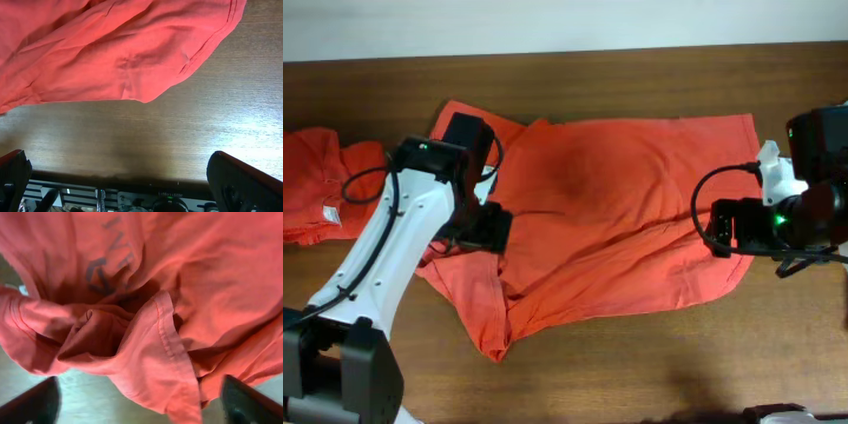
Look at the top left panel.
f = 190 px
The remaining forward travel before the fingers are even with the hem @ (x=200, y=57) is 0.210 m.
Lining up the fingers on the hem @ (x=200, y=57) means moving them 0.118 m right and 0.020 m up.
